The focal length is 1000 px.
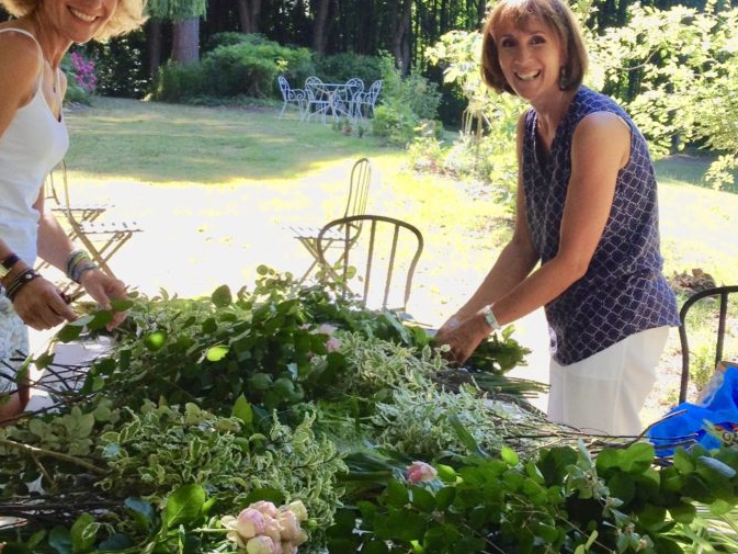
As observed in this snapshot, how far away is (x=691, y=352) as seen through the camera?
6.13 m

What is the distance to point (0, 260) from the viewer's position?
210 centimetres

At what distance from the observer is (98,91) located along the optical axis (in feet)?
71.2

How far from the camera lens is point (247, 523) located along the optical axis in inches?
47.9

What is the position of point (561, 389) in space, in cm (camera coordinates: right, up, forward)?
(52, -30, 265)

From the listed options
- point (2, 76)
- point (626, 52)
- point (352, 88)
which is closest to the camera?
point (2, 76)

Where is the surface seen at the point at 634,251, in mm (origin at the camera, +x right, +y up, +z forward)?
(688, 66, 2563)

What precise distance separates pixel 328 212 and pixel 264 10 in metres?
17.0

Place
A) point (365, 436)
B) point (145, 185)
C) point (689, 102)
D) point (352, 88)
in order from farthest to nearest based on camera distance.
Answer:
point (352, 88) > point (145, 185) > point (689, 102) > point (365, 436)

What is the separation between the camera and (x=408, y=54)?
2546 centimetres

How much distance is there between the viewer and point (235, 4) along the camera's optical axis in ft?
84.6

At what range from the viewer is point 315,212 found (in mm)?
10503

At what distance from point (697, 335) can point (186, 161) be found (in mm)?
7933

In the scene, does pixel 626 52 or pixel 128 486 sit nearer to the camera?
pixel 128 486

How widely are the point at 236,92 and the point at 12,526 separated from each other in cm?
2049

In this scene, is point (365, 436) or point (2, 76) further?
point (2, 76)

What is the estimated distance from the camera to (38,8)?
236 cm

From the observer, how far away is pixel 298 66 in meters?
21.7

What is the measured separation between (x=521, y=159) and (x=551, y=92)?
25 centimetres

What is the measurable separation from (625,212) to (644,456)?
4.36 ft

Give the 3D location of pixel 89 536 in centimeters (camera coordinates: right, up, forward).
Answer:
(-34, -32, 124)

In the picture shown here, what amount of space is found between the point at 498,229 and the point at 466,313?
25.0 ft

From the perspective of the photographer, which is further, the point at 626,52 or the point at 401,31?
the point at 401,31
